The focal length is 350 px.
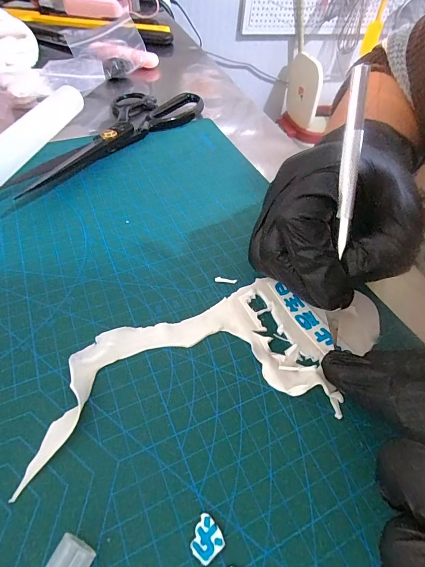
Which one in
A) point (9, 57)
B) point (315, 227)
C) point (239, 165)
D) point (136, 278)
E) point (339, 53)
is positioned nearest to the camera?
point (315, 227)

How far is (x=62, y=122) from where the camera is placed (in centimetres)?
29.9

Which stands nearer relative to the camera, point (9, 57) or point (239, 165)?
point (239, 165)

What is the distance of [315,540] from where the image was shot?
0.140 metres

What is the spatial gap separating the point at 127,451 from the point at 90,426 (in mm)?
20

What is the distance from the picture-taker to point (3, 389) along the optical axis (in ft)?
0.540

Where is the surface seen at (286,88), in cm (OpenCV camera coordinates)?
(25.8, -68.1, 115.0)

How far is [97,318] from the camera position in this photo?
0.630ft

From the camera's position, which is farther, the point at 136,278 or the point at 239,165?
the point at 239,165

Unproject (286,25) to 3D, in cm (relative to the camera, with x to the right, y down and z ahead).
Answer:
(22.9, -80.0, 100.1)

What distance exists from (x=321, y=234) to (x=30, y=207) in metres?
0.200

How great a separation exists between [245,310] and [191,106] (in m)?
0.269

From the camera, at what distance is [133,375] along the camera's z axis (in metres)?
0.174

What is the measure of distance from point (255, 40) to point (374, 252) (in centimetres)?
111.1

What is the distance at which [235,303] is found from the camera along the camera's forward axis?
204 millimetres

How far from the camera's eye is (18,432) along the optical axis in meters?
0.154

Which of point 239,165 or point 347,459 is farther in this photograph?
point 239,165

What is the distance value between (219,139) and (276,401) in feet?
0.800

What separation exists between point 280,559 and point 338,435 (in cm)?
5.3

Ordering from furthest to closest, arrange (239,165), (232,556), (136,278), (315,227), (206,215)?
(239,165) → (206,215) → (136,278) → (315,227) → (232,556)

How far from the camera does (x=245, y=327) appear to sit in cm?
19.4

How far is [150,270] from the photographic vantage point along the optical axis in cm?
21.6

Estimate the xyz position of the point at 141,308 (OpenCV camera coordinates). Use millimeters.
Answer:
(-40, 13, 199)
